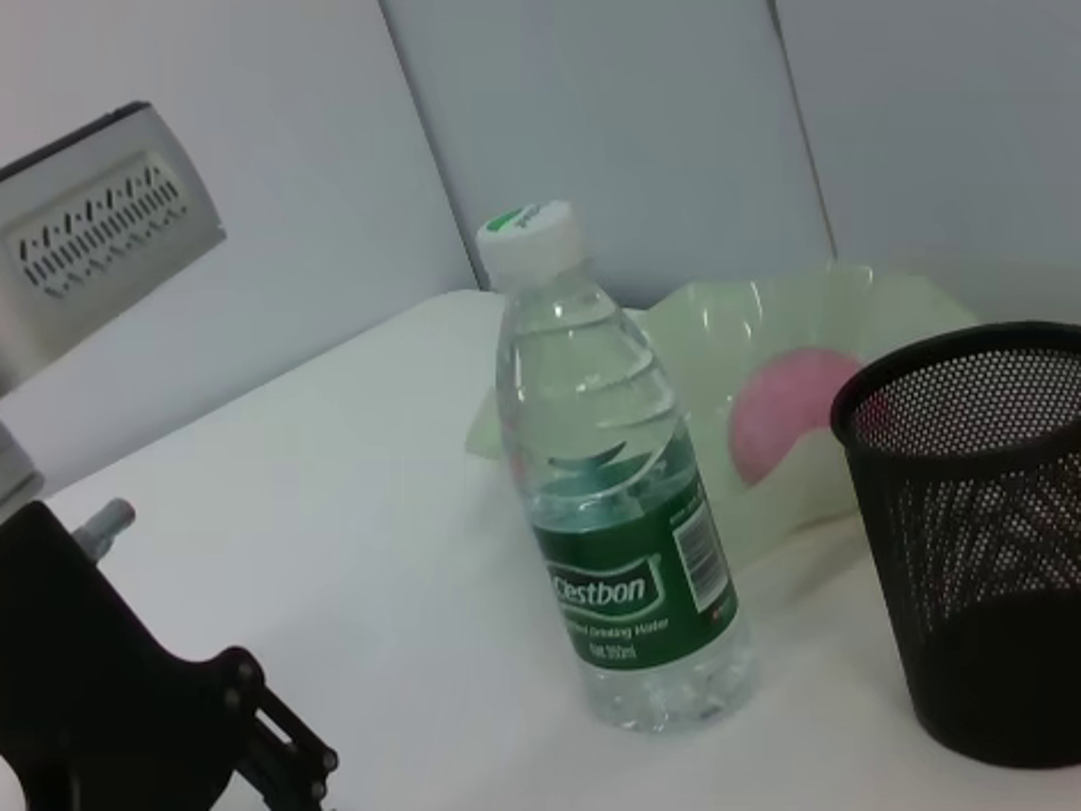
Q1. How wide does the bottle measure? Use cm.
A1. Best guess: 5.8 centimeters.

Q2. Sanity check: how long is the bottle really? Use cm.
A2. About 17.9 centimeters.

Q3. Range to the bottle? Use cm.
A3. It's 43.4 centimeters away.

